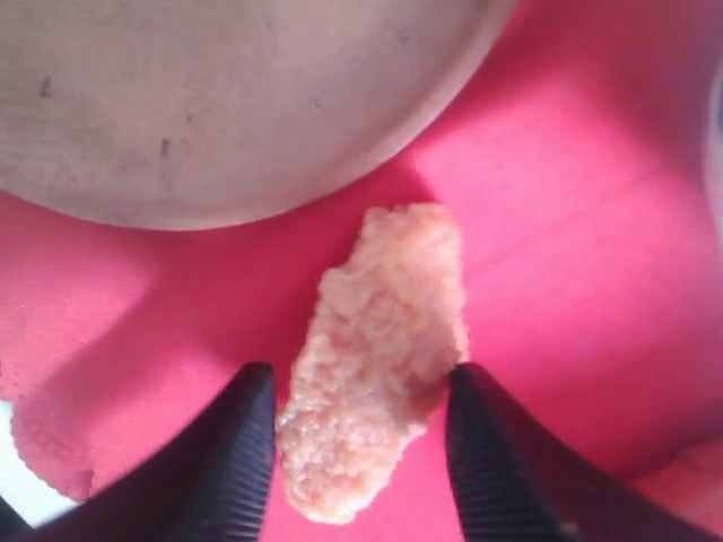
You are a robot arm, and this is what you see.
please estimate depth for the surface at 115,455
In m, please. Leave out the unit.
0.146
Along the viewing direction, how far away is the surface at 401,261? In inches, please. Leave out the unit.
4.3
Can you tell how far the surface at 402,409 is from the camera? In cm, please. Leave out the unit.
11.1
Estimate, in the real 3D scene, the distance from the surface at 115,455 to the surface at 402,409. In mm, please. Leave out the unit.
82
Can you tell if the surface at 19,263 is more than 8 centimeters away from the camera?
Yes
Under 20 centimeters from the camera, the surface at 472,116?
Yes
